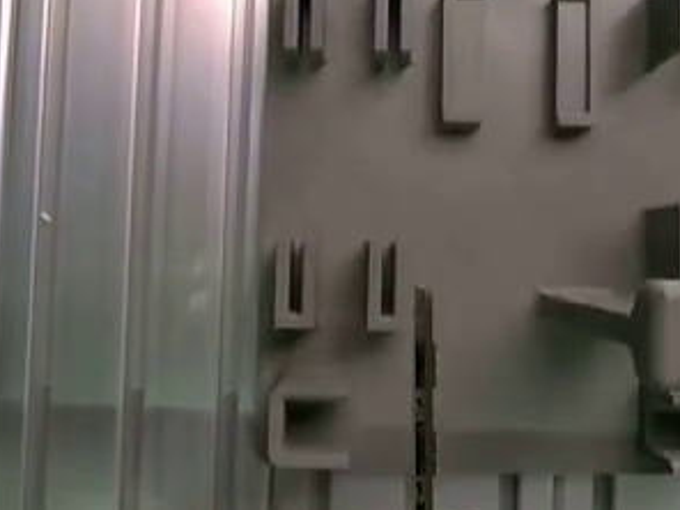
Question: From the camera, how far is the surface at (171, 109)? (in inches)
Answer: 15.2 in from the camera.

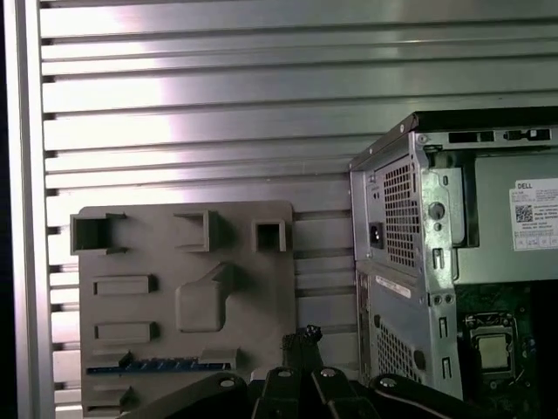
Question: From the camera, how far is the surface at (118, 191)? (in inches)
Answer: 14.0 in from the camera.

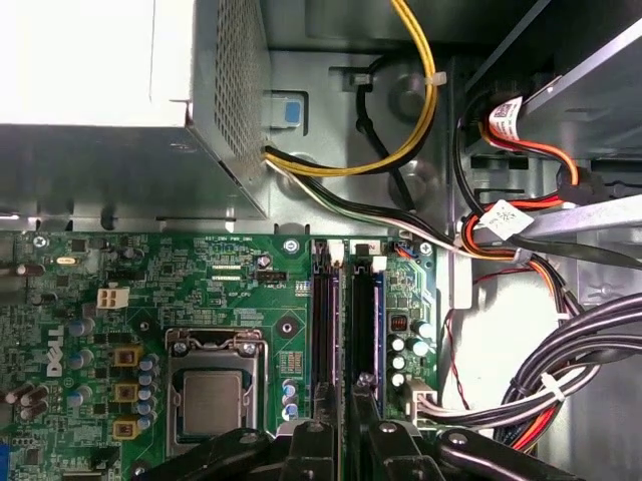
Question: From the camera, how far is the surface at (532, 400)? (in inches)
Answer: 6.3 in from the camera.

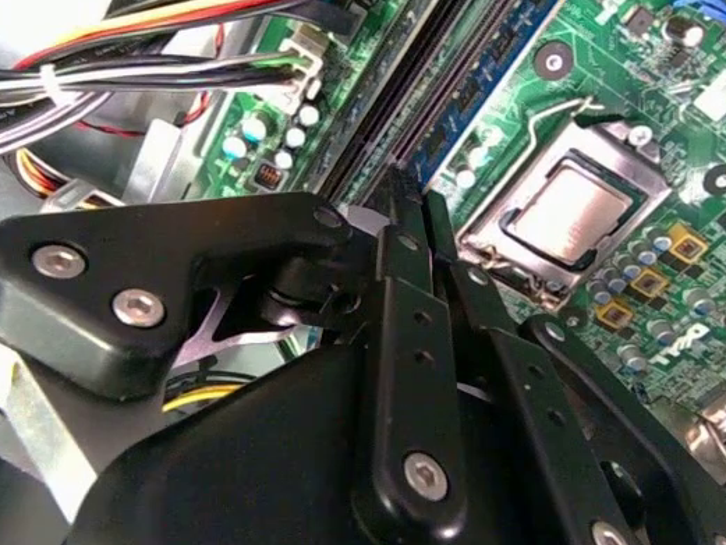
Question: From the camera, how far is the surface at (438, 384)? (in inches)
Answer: 3.3 in from the camera.

